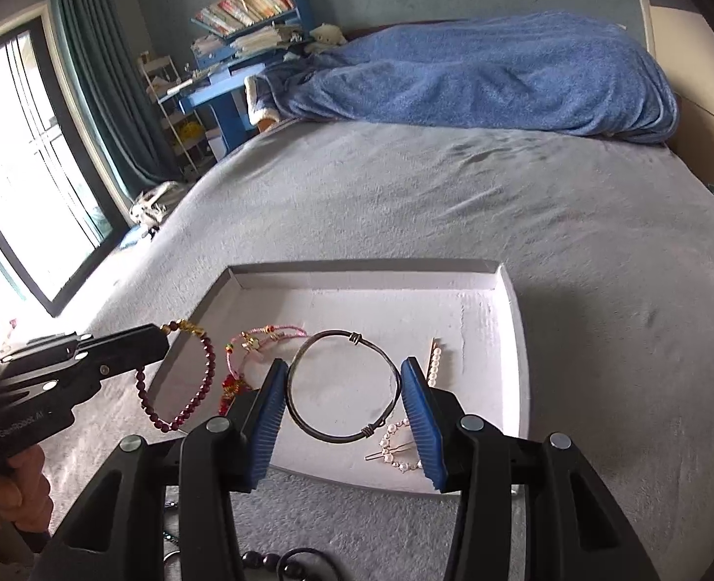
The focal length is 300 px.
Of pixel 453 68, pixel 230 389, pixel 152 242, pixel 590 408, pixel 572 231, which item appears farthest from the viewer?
pixel 453 68

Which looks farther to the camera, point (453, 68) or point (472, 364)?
point (453, 68)

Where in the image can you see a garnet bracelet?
[188, 394]

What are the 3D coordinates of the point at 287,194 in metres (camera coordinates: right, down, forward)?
(-0.124, -0.173, 0.519)

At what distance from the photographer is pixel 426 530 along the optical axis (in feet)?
0.464

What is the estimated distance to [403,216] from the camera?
0.394 m

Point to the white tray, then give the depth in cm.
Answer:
(514,364), 18.8 cm

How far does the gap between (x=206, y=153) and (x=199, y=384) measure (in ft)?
7.040

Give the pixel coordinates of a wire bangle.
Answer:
[344, 387]

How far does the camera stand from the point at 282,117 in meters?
0.864

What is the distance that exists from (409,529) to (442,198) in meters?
0.393

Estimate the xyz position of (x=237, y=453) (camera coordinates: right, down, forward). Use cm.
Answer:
(-3.0, 4.2, 6.5)

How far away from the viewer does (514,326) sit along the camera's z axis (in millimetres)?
200

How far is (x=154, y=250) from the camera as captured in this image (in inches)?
18.58

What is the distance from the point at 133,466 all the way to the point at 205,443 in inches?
0.85

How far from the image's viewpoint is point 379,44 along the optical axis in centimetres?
84.4

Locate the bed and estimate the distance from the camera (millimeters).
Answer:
(445, 206), 392 millimeters

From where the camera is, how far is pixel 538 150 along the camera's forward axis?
1.621 feet

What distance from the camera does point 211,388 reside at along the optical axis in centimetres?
24.9

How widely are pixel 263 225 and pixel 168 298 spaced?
186mm

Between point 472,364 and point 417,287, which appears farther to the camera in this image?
point 417,287
